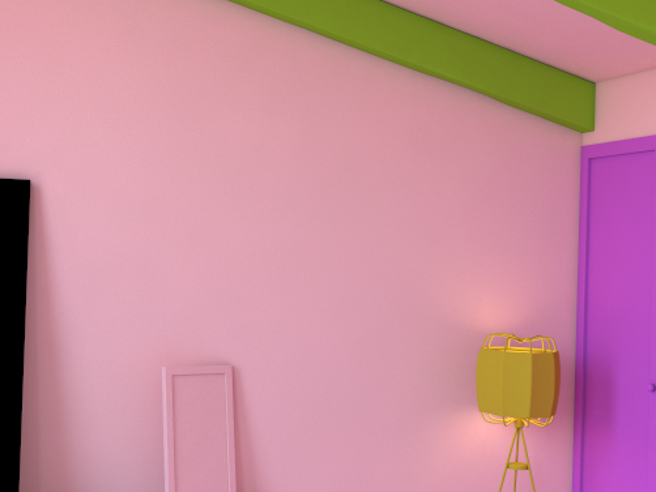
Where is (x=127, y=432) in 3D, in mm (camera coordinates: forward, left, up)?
(6025, 1042, -969)

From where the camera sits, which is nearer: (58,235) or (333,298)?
(58,235)

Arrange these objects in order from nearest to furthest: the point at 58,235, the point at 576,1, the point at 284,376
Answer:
the point at 576,1 → the point at 58,235 → the point at 284,376

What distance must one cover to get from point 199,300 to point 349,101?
1.38 m

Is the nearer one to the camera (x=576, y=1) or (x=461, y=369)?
(x=576, y=1)

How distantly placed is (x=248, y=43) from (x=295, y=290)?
1.36 m

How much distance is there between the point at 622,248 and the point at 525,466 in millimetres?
1306

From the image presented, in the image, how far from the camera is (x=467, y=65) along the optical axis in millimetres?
6478

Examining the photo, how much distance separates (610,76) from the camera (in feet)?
21.4

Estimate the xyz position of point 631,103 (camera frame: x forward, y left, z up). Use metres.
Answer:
(6.37, -1.66, 0.78)

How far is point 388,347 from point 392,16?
183 cm

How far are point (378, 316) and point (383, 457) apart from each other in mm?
780

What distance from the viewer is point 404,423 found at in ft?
21.3

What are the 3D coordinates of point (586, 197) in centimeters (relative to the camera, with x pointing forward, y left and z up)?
(678, -150, 28)

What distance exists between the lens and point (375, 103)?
6.45m

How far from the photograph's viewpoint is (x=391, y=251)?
6.48 m

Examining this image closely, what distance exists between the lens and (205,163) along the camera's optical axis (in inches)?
242

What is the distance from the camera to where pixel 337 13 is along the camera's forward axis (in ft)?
20.5

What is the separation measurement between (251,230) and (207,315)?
1.68 feet

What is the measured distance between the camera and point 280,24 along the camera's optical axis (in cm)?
628

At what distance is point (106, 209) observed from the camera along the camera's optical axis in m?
5.99

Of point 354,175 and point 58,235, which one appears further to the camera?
point 354,175

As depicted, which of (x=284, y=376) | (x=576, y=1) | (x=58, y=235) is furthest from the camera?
(x=284, y=376)
